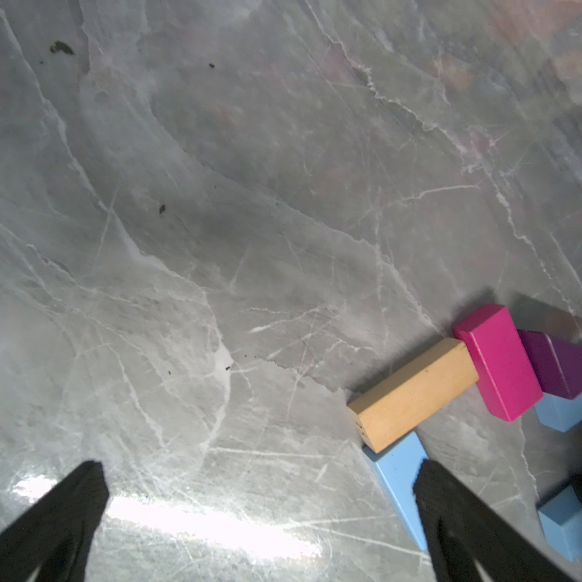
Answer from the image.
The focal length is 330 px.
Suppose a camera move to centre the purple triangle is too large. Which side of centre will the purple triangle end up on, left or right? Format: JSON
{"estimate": "left"}

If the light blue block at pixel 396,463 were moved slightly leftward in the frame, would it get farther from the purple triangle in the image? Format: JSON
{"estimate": "yes"}

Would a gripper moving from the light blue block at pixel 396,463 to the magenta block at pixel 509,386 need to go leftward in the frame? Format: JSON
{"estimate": "no"}

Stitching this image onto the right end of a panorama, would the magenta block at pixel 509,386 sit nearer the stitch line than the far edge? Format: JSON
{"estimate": "no"}

